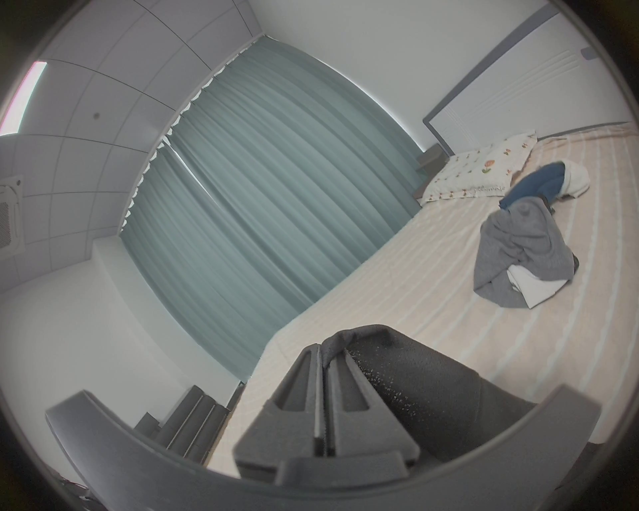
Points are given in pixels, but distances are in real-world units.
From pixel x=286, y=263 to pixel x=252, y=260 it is 33.0 cm.
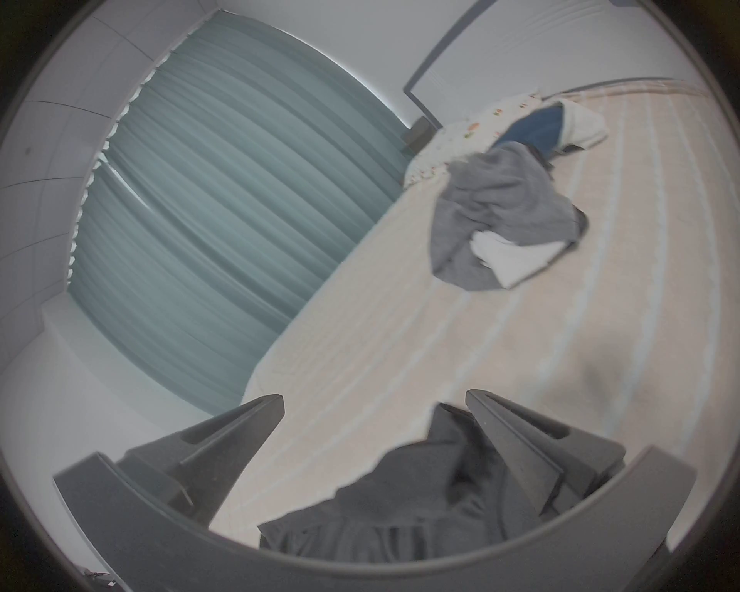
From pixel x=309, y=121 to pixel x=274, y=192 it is 54.8 cm.
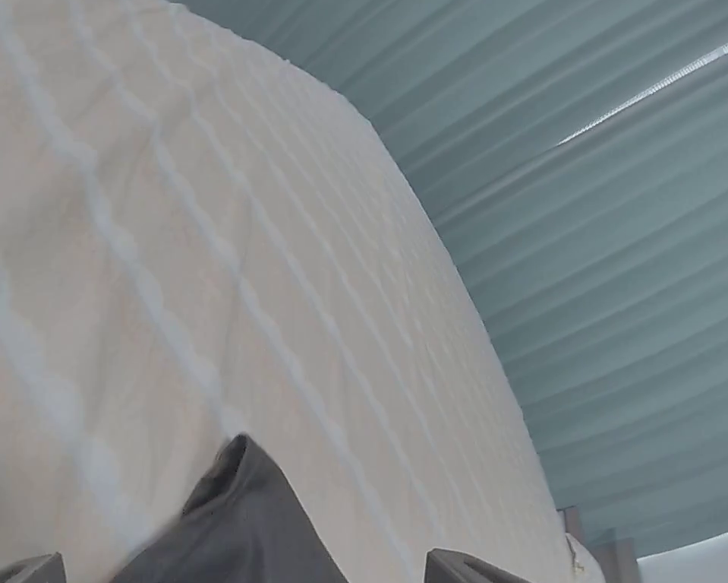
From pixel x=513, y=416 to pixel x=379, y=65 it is 123.8 cm.
